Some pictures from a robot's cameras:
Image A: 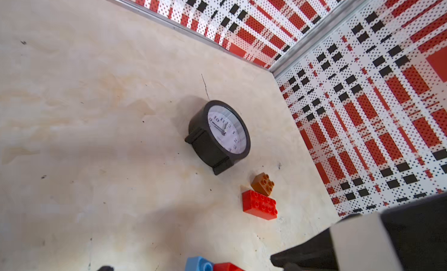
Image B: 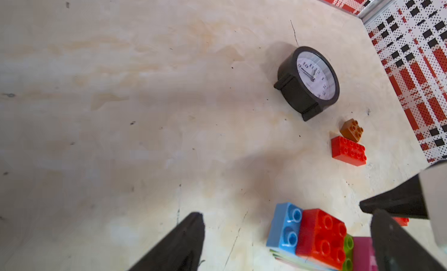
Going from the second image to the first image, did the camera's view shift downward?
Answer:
No
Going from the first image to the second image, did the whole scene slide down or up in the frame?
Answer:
Up
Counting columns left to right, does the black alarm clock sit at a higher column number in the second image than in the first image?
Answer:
Yes
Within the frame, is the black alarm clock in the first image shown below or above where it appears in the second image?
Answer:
Below
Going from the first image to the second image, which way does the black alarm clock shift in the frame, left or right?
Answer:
Right
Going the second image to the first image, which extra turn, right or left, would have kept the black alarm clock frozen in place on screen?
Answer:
Left
